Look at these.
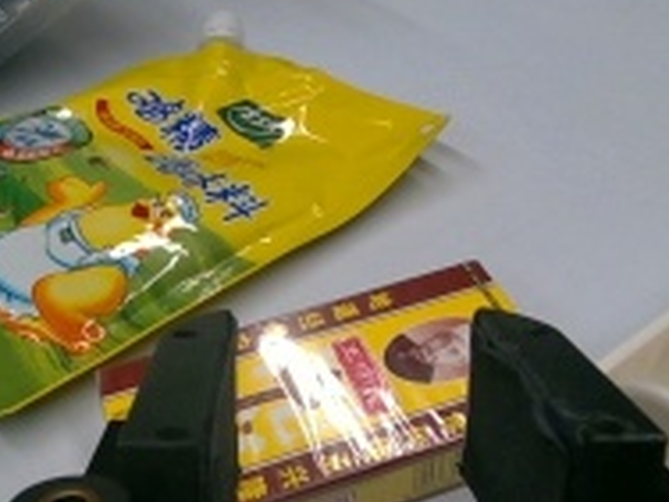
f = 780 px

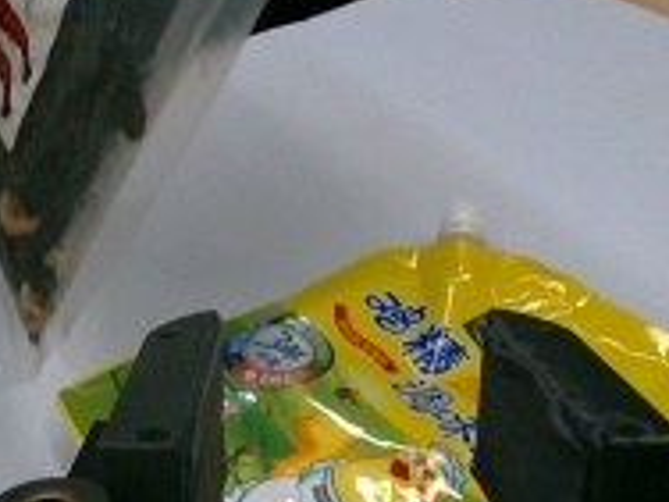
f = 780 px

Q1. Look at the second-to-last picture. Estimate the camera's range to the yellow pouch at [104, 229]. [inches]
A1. About 10.4 inches

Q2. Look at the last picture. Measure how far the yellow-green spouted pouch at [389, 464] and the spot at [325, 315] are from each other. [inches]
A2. About 3.1 inches

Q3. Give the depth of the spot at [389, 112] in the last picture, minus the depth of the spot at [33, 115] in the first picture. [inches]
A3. 5.8 inches

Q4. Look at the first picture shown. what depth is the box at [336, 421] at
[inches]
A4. About 7.8 inches

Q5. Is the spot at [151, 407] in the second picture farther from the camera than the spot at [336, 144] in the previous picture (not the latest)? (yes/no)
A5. No

